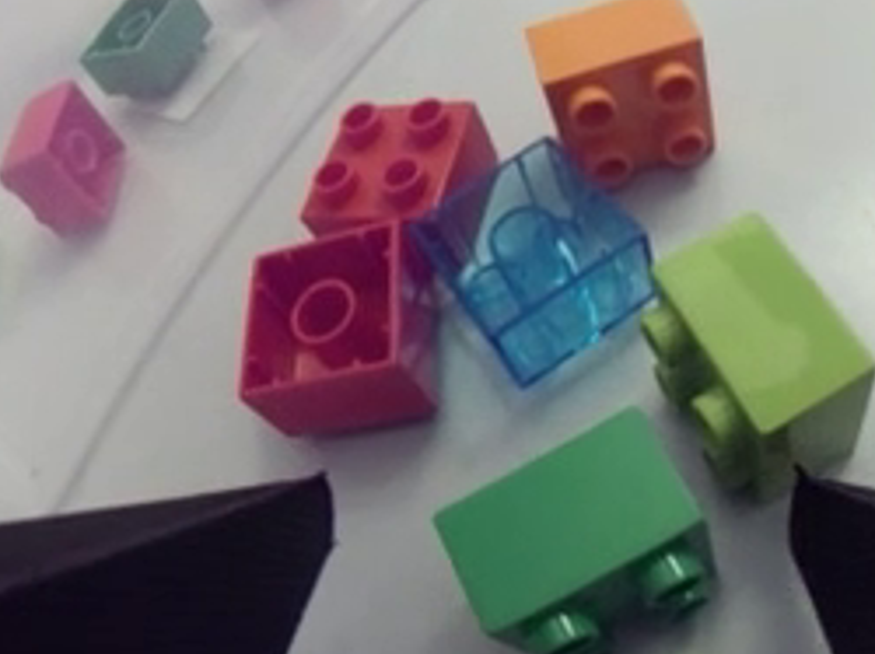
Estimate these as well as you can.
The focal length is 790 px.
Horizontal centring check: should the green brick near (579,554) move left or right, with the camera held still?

left

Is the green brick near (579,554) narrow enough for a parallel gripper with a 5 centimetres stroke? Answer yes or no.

yes

